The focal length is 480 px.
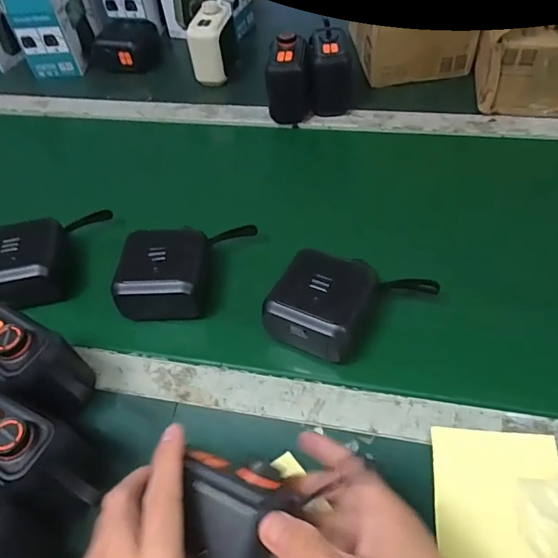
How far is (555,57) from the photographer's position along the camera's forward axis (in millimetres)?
589

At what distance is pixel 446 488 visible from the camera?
1.213ft

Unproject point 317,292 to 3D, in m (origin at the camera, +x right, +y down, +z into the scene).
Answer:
(0.036, 0.013, 0.453)

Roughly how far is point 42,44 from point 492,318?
31.38 inches

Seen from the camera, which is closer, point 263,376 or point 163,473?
point 163,473

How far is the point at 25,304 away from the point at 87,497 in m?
0.269

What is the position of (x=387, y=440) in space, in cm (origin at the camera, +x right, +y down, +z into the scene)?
(9.0, 13.3, 39.9)

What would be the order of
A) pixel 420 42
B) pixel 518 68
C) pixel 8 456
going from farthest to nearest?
pixel 420 42
pixel 518 68
pixel 8 456

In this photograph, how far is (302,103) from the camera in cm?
67.4

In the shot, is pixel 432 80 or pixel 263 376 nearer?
pixel 263 376

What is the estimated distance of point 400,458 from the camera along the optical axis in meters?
0.388

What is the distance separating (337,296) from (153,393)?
192 mm

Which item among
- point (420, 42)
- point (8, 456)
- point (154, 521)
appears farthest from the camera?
point (420, 42)

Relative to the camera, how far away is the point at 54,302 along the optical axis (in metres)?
0.512

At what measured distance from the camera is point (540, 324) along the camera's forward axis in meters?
0.517

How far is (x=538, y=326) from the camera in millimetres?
517

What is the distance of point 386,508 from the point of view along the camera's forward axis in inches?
10.17

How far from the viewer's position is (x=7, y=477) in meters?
0.316

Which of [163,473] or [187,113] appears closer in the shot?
[163,473]

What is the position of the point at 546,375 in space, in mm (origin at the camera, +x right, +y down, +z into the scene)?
(277, 100, 500)

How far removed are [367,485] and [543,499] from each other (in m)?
0.180

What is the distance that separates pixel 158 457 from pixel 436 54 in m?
0.669

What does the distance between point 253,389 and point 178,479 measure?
0.576 ft
